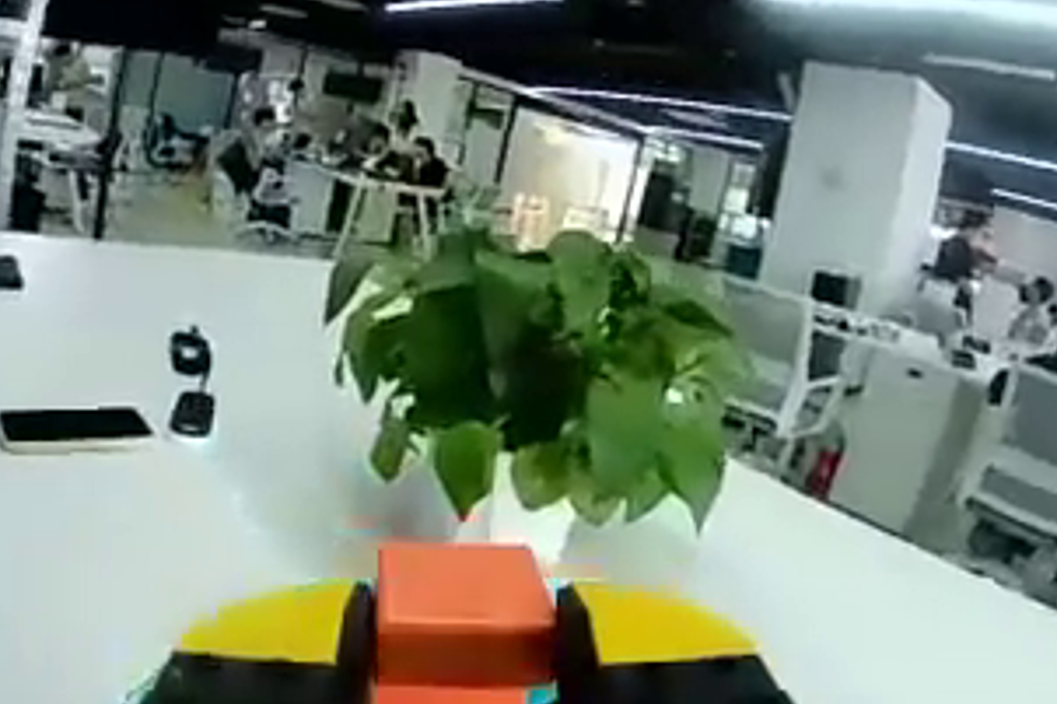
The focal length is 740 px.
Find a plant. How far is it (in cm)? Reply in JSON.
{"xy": [537, 366], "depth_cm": 53.5}
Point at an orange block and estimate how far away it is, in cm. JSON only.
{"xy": [460, 698], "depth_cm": 12.1}
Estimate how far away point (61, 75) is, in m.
5.409
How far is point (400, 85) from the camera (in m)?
6.402
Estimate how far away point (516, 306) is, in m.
0.518
